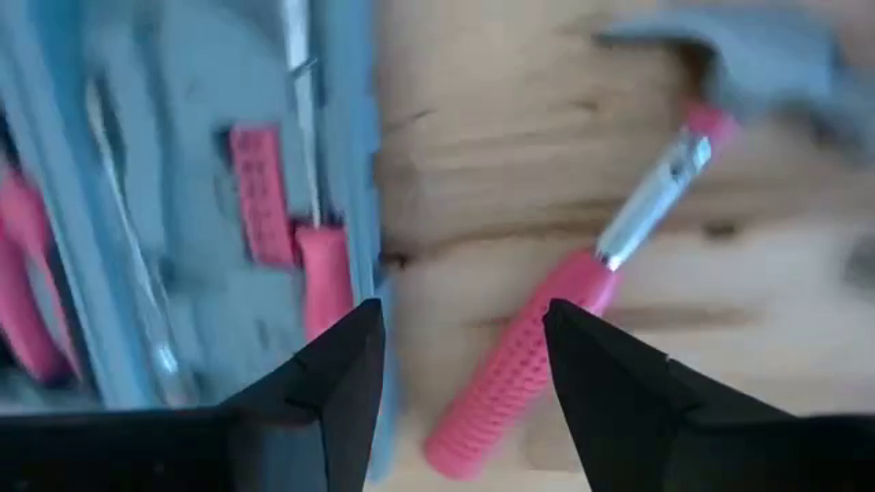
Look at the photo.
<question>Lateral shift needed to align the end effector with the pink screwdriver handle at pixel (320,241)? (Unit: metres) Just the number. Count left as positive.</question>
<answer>0.051</answer>
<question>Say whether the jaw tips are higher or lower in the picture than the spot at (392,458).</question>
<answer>higher</answer>
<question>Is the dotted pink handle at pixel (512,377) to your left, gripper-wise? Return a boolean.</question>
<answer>false</answer>
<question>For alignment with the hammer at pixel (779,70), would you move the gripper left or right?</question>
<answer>right</answer>
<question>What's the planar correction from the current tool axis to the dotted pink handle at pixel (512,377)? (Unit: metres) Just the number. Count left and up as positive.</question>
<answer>[-0.017, -0.046]</answer>
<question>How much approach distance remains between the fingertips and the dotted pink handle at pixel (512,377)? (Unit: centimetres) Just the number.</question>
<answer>3.9</answer>
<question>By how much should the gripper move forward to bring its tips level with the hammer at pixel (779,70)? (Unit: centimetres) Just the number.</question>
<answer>3.4</answer>
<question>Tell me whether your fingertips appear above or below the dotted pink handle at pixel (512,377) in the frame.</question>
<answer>above</answer>
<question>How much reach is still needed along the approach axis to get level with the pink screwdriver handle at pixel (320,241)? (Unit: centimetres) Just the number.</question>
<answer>5.1</answer>
